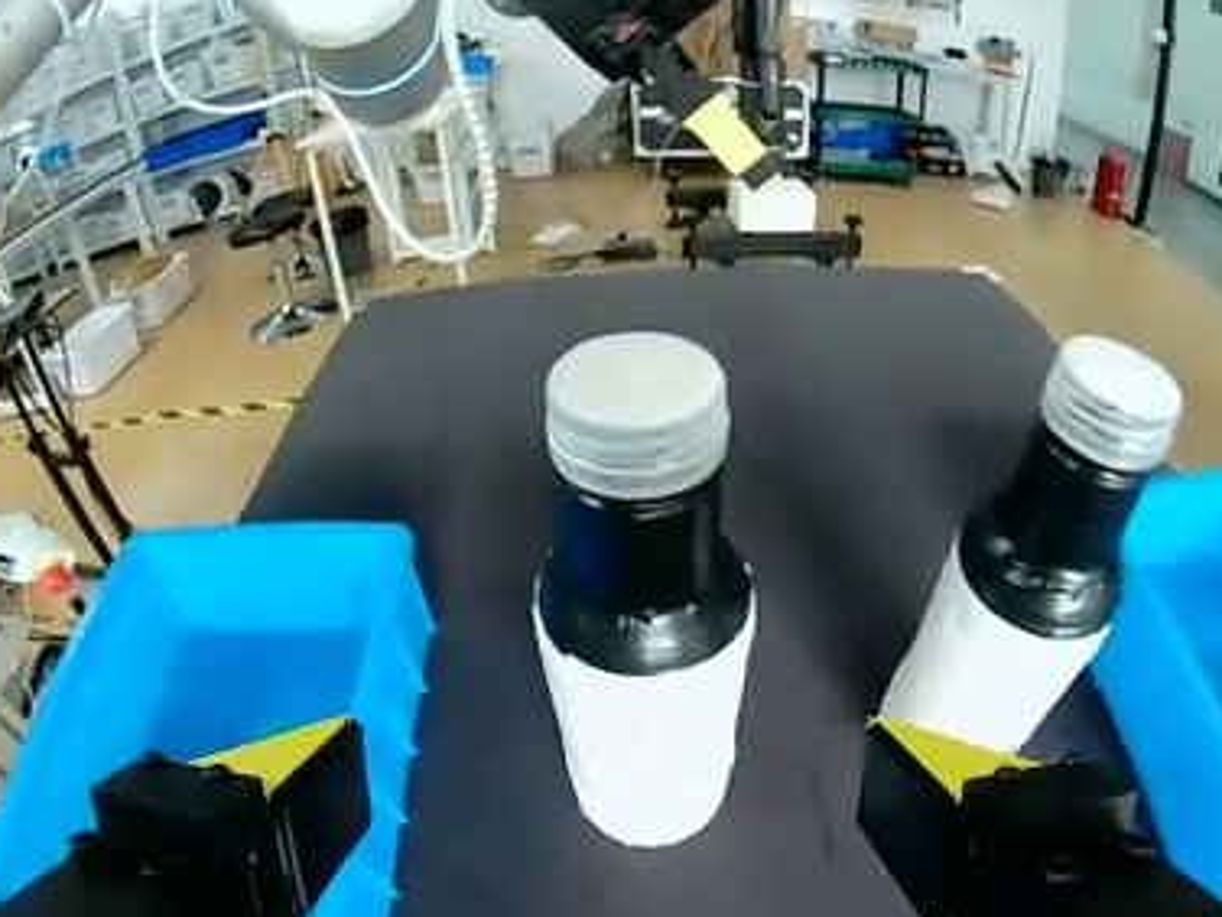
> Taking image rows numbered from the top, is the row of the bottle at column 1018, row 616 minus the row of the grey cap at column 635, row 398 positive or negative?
positive
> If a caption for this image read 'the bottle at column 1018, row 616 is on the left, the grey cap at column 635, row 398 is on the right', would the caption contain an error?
yes
